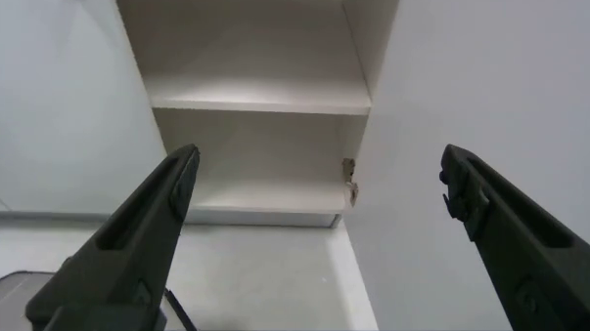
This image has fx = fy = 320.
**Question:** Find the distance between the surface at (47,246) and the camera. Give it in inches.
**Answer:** 29.0 inches

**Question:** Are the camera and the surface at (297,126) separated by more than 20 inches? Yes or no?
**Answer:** Yes

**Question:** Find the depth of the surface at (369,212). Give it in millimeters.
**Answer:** 537 millimeters

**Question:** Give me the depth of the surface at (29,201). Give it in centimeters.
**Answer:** 75.7 centimeters

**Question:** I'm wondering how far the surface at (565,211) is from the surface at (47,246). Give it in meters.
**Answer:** 0.935 meters

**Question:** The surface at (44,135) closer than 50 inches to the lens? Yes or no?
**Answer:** Yes

